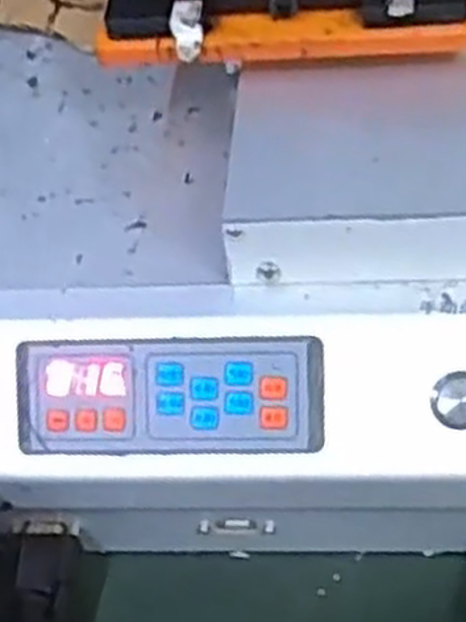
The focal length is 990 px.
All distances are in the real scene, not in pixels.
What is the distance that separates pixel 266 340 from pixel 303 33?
126mm

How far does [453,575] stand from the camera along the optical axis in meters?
0.42

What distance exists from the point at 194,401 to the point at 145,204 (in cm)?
9.8

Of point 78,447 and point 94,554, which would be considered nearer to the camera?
point 78,447

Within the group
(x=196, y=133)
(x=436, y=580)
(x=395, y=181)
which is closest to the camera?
(x=395, y=181)

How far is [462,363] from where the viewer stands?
1.190 ft

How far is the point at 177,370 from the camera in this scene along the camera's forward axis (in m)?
0.38

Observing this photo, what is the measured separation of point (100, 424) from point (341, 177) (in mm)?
129

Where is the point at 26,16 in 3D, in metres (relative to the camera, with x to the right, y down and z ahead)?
(-0.102, -0.144, 0.531)

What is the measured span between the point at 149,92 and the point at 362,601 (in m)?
0.25

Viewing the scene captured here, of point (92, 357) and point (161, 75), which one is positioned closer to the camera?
point (92, 357)

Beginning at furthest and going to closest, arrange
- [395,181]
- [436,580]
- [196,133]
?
[196,133]
[436,580]
[395,181]

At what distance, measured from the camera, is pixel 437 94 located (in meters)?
0.41

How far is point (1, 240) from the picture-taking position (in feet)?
1.39

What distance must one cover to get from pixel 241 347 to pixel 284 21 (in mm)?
134

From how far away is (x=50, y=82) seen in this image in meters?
0.50

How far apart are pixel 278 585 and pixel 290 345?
11.9cm

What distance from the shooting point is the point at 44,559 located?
41.7 centimetres

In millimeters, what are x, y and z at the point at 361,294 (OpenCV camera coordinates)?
(48, -5, 377)

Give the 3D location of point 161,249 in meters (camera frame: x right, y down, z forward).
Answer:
(-0.028, -0.023, 0.409)

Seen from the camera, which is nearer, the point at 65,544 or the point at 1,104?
the point at 65,544

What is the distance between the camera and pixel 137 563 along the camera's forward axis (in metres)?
0.44

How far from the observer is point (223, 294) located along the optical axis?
38.8cm
